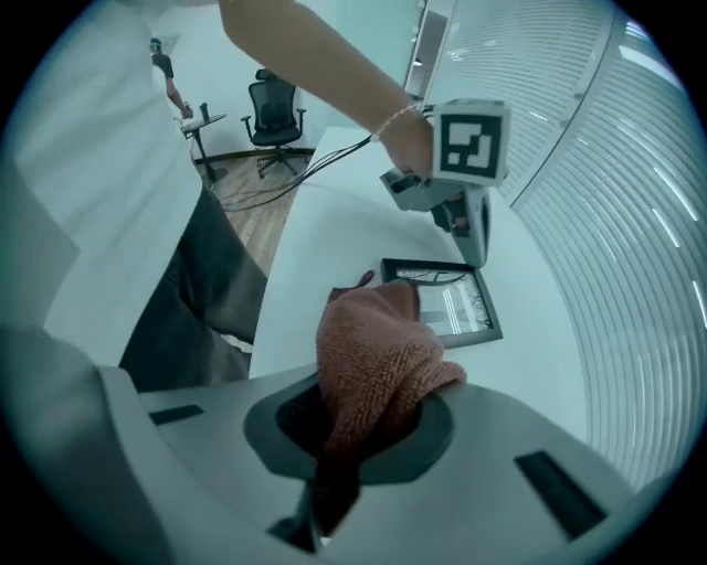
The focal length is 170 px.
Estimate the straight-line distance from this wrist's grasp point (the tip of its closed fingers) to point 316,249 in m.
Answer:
0.149

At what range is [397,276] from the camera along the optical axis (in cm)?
19.9

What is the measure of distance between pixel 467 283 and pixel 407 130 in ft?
0.675

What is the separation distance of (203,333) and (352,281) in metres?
0.236

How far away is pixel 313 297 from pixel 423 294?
0.131m

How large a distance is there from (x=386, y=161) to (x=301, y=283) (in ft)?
1.325

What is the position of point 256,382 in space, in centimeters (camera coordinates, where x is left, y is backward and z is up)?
(4.8, -6.8, -5.1)

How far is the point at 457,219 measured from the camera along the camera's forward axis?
6.68 inches

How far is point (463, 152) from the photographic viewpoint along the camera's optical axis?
4.18 inches

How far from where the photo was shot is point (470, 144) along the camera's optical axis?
98 mm

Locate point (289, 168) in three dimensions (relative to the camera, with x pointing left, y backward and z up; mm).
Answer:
(781, -1720, 1350)

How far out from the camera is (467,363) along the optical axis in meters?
0.164

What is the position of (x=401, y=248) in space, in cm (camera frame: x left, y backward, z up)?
(-6.8, -23.6, 4.5)

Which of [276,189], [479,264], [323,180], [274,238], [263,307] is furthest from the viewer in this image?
[276,189]

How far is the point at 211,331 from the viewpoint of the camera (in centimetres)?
21.6

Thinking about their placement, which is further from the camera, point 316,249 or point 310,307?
point 316,249

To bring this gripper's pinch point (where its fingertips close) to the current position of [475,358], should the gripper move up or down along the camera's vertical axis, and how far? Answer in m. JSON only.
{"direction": "down", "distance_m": 0.044}

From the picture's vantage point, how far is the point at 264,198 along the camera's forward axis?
147.1 cm

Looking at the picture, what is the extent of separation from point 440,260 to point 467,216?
89 millimetres

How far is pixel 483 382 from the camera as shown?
15.5cm

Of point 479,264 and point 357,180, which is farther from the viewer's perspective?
point 357,180

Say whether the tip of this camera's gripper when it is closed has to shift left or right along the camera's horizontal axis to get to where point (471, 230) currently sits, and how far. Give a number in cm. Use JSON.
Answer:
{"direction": "right", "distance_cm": 14.1}

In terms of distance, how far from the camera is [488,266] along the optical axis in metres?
0.253

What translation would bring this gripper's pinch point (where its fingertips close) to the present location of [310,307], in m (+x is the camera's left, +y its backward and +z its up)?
(0.040, -0.070, 0.023)

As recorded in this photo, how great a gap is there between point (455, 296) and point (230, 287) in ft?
1.118

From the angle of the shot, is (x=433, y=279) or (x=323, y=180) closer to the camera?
(x=433, y=279)

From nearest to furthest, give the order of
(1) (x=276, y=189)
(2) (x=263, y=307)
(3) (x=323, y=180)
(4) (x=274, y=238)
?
(2) (x=263, y=307) < (3) (x=323, y=180) < (4) (x=274, y=238) < (1) (x=276, y=189)
